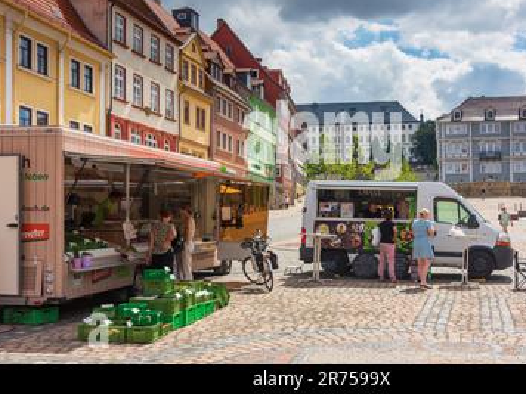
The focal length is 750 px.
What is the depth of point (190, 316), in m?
11.078
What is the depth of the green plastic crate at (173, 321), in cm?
1059.4
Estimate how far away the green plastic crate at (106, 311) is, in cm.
1034.4
